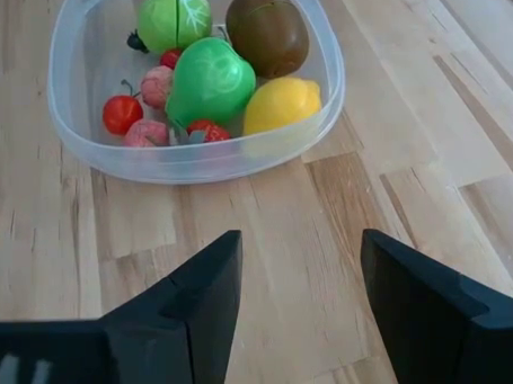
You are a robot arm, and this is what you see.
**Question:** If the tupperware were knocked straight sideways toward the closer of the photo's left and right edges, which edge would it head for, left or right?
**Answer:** left

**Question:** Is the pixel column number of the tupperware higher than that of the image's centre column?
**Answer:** no

